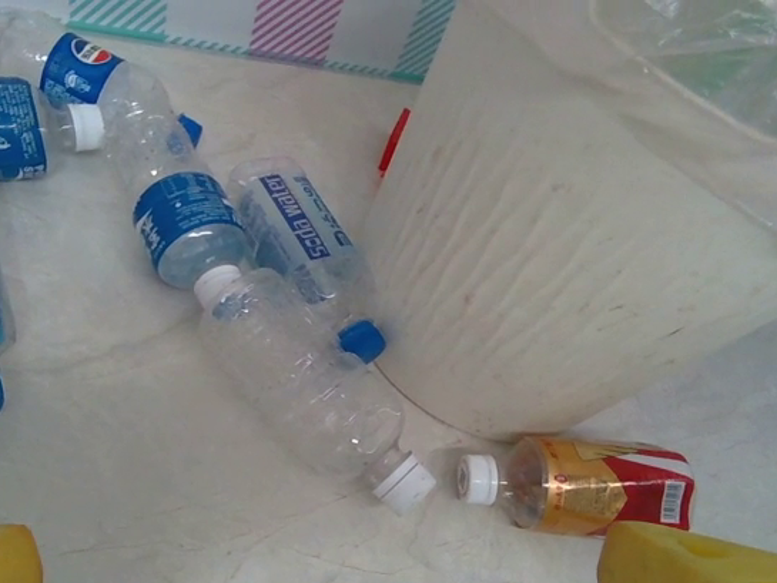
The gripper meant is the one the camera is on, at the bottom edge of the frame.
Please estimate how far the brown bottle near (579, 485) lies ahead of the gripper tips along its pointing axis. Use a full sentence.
Along where the gripper points, the separation between its tips and the brown bottle near (579, 485) is 186 mm.

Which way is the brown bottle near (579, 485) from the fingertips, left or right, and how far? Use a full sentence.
The side-to-side move that centers the gripper on the brown bottle near (579, 485) is 154 mm right.

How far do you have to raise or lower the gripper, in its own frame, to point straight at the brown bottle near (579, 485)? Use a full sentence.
The TCP, moving up or down in the end effector's frame to center on the brown bottle near (579, 485), needs to go 143 mm down.

